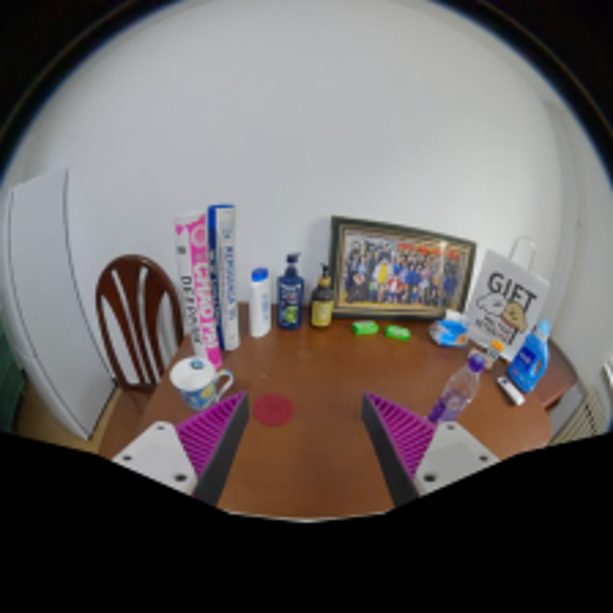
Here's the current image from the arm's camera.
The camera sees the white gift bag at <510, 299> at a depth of 24.4 inches.
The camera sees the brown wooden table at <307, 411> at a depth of 19.4 inches.
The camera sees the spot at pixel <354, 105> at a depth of 22.7 inches.
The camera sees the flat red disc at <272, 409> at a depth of 19.2 inches.
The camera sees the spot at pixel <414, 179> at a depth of 28.1 inches.
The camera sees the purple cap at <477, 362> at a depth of 12.5 inches.
